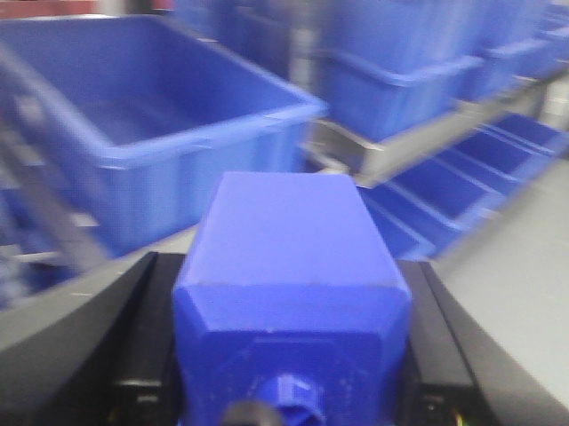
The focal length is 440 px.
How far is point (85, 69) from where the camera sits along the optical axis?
2.841 ft

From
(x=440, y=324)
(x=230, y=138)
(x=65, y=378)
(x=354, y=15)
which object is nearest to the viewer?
(x=65, y=378)

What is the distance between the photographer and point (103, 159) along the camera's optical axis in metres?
0.48

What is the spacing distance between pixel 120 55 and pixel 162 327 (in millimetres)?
917

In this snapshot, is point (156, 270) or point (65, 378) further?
point (156, 270)

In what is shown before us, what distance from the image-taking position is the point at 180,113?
0.94 m

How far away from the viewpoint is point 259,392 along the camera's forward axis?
78 mm

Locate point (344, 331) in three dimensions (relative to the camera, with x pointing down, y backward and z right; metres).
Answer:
(0.024, -0.075, 0.012)

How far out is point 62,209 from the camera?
0.63 meters

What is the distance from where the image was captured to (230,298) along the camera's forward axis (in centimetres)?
7.9

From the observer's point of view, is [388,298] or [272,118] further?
[272,118]

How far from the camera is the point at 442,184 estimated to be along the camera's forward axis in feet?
5.61

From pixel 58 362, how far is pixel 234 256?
3.6cm

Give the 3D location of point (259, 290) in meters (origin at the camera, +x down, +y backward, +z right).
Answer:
(0.018, -0.081, -0.003)

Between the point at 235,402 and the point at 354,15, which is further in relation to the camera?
the point at 354,15

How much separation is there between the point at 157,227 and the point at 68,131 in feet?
0.53

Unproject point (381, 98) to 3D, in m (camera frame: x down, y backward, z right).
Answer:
(-0.183, -0.840, 0.205)

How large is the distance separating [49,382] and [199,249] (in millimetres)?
37

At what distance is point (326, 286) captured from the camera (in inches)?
3.28

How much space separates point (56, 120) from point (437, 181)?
147.8cm

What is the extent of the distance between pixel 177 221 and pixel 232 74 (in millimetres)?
323

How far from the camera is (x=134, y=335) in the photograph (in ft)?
0.28

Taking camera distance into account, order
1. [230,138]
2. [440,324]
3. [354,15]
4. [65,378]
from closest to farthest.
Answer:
[65,378], [440,324], [230,138], [354,15]
